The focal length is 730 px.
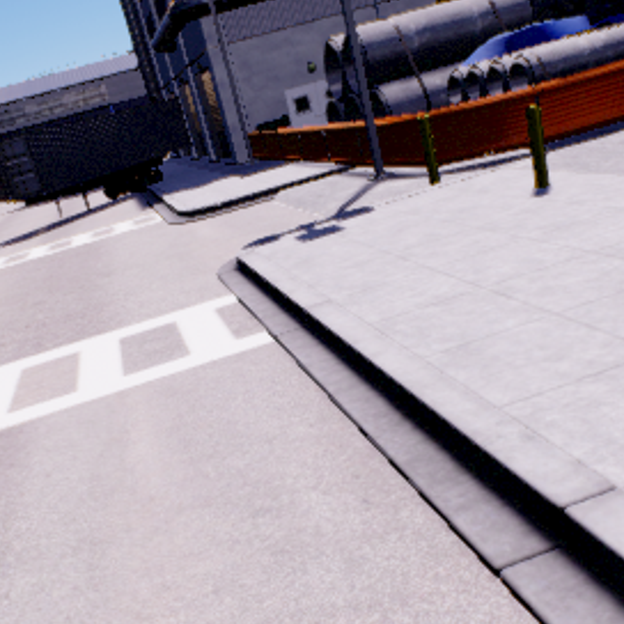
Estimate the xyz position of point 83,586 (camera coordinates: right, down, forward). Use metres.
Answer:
(-1.49, 1.79, 4.54)

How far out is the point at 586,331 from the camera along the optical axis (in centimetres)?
594

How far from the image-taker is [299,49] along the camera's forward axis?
3442 centimetres

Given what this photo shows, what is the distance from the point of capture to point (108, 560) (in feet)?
15.6

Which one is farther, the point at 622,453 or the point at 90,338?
the point at 90,338

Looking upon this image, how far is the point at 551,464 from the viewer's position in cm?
416

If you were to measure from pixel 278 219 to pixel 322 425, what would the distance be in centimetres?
1148

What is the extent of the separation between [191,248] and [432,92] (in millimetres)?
10185

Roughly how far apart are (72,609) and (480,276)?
17.8 feet

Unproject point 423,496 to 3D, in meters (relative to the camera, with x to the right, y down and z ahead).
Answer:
(0.70, 1.19, 4.62)

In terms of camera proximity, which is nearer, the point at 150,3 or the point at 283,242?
the point at 283,242

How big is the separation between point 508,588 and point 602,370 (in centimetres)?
210

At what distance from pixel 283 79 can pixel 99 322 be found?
25310 millimetres

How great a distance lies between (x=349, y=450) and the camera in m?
5.49

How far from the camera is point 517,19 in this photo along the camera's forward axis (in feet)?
78.2

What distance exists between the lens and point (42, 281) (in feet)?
56.3

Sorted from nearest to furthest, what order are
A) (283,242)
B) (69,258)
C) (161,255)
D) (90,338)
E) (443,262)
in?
(443,262)
(90,338)
(283,242)
(161,255)
(69,258)

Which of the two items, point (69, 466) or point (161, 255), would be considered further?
point (161, 255)

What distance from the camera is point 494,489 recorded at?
444 centimetres

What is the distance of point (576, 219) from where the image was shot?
9354 mm

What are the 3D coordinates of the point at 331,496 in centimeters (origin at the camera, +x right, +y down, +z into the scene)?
(12, 127, 491)

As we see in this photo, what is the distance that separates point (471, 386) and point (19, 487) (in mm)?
3963

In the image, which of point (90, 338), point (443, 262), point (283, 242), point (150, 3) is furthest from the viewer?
point (150, 3)
